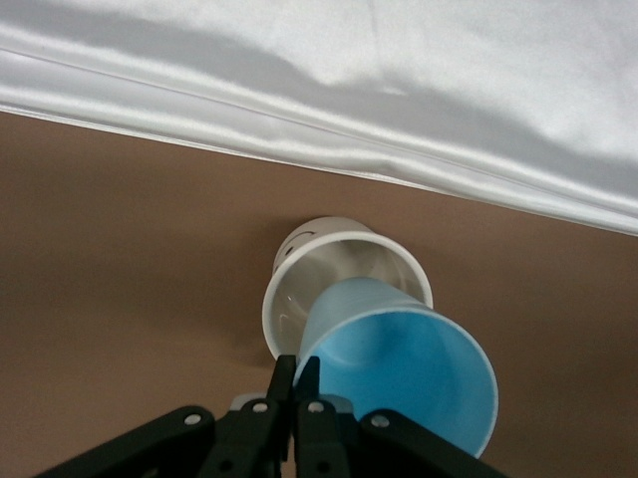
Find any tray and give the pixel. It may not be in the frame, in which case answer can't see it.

can't see it

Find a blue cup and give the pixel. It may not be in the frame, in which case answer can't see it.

<419, 362>

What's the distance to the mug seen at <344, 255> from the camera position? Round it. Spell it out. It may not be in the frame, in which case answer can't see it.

Eleven inches.

